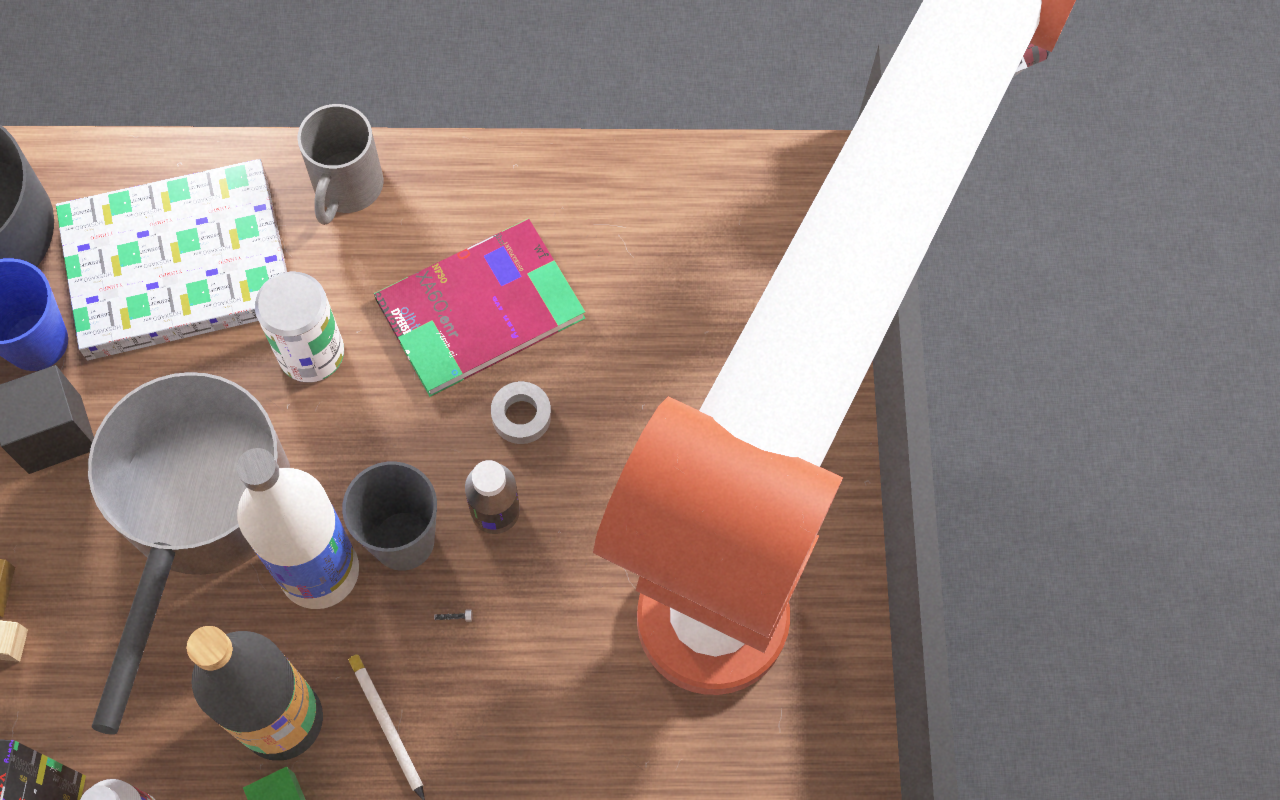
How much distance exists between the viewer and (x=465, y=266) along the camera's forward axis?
1.63 metres

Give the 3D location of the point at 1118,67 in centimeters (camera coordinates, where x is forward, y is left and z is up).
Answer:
(275.1, -81.4, 56.6)

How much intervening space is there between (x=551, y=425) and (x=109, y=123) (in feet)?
4.65

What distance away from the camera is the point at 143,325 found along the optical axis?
5.198 ft

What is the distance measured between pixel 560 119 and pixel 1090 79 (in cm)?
90.1

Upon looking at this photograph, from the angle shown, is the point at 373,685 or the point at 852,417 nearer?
the point at 373,685

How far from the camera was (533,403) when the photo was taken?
1.59 m

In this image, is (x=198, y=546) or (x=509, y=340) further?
(x=509, y=340)

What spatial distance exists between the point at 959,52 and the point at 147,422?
2.803 ft

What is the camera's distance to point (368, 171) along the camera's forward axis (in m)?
1.62

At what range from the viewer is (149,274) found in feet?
5.26

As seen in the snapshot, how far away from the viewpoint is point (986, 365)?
2.54 meters

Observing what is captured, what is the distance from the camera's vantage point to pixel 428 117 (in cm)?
268.3

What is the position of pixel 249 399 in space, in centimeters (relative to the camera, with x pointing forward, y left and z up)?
(150.0, 36.2, 0.0)

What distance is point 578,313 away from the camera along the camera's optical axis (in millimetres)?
1614

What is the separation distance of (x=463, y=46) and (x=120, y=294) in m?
1.26
